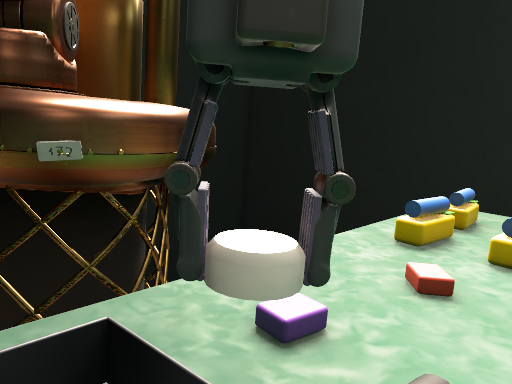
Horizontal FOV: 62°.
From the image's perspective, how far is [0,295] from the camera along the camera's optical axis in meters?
0.796

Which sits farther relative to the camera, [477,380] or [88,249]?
[88,249]

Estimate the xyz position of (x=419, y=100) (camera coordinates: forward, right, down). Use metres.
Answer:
(2.024, 0.781, -0.437)

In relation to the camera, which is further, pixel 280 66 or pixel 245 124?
pixel 245 124

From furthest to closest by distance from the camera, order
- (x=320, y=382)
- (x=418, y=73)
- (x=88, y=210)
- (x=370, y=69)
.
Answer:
(x=370, y=69), (x=418, y=73), (x=88, y=210), (x=320, y=382)

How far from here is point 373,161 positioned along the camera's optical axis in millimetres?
2201

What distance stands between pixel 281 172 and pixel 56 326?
7.505ft

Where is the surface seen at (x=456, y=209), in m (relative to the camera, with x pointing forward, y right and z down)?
(0.824, 0.390, 0.034)

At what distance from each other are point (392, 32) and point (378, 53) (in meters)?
0.115

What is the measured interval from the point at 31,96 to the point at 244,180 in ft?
7.727

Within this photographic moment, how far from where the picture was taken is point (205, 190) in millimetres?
191

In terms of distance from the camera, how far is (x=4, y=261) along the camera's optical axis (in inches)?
30.81

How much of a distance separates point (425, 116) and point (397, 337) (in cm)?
183.9

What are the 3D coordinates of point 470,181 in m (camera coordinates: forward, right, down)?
(1.903, 0.963, -0.047)

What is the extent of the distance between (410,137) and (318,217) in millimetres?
2023

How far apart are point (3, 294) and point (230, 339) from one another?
2.095ft

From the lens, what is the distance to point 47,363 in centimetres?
24.1

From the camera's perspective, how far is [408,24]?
2.032 meters

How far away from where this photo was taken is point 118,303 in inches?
15.73

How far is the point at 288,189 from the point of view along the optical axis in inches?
101.44

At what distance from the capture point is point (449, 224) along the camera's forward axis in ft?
2.411

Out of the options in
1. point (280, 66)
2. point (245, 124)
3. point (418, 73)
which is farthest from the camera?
point (245, 124)

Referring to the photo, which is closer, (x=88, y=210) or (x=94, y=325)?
(x=94, y=325)
